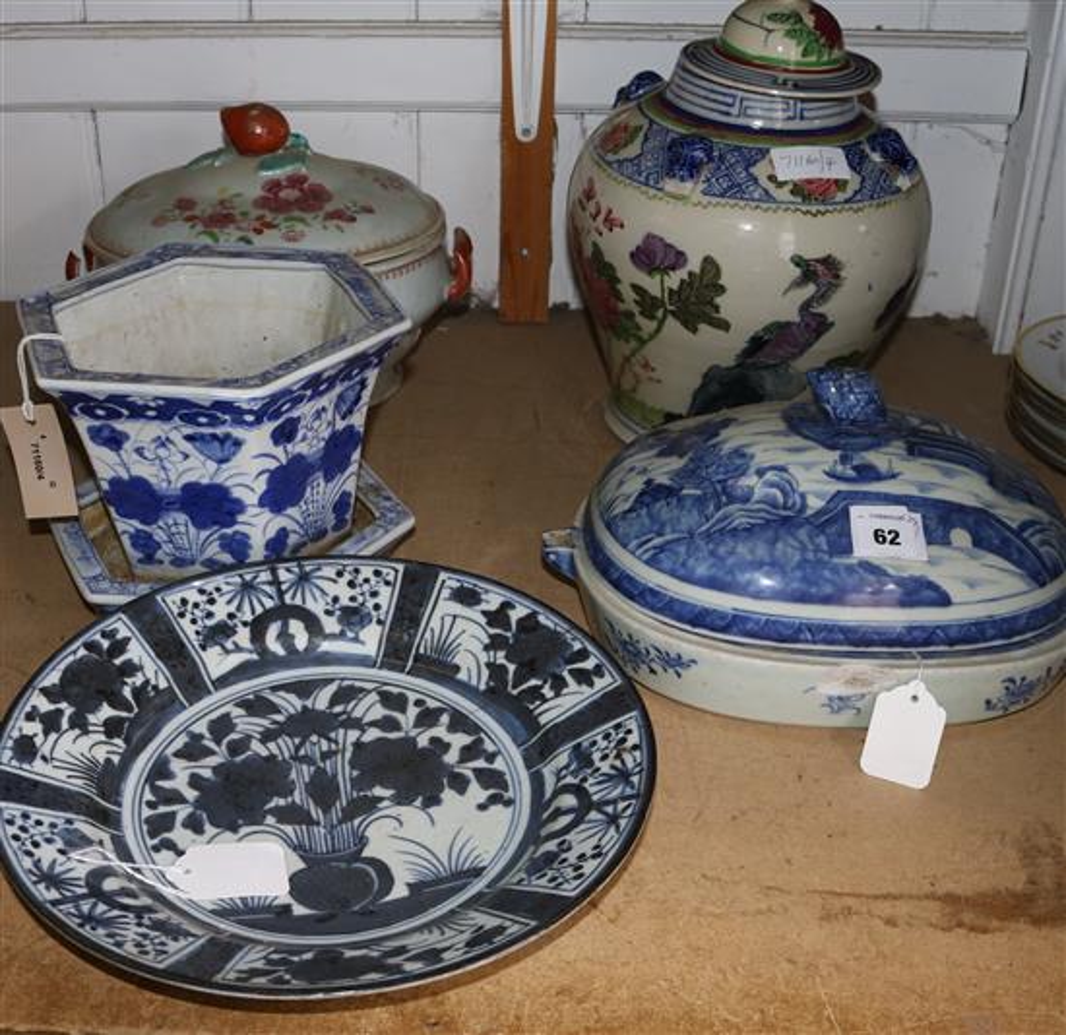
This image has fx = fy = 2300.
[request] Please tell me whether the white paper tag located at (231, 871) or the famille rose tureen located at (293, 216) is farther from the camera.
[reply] the famille rose tureen
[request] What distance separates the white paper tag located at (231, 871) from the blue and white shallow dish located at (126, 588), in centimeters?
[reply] 23.1 cm
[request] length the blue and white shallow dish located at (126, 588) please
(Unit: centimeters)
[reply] 23.2 cm
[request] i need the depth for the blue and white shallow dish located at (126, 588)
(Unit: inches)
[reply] 57.9 in
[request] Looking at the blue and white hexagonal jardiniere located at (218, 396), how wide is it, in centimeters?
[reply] 21.8 cm
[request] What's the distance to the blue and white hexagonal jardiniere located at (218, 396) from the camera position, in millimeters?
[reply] 1371 mm
